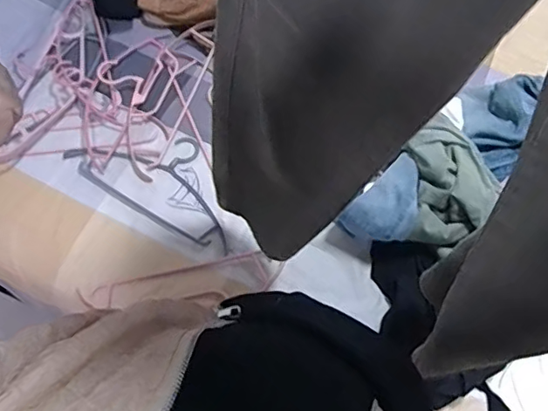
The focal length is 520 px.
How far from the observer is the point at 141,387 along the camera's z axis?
0.827 ft

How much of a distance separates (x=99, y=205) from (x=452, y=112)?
74.2cm

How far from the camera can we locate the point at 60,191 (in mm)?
1079

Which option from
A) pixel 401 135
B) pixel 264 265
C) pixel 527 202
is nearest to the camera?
pixel 527 202

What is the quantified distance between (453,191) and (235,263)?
1.379 feet

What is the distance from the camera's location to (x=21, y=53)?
115.7cm

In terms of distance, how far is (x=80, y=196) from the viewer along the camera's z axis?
1.07 m

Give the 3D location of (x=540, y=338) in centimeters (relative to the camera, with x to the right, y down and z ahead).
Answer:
(24.5, 12.2, 48.7)

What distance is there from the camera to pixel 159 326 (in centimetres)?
31.3

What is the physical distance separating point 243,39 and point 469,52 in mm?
264

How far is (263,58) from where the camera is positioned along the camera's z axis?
541 millimetres

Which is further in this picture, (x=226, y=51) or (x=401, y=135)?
(x=226, y=51)

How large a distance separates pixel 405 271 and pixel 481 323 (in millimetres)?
437

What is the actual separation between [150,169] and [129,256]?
0.19 m

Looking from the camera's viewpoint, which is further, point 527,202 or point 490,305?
point 490,305

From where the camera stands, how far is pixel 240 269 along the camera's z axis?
1.00 m

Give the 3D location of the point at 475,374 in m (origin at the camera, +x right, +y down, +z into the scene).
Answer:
(0.334, 0.281, 0.878)

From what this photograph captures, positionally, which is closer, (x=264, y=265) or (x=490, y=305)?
(x=490, y=305)

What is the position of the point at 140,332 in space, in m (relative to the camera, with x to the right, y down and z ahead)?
(-0.076, 0.072, 0.297)

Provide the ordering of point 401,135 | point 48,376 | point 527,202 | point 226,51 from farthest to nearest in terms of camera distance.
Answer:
point 226,51 → point 401,135 → point 527,202 → point 48,376

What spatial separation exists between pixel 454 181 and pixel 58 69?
890 mm

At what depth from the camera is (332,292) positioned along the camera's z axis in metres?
0.99

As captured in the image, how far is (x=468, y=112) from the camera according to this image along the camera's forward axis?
1076mm
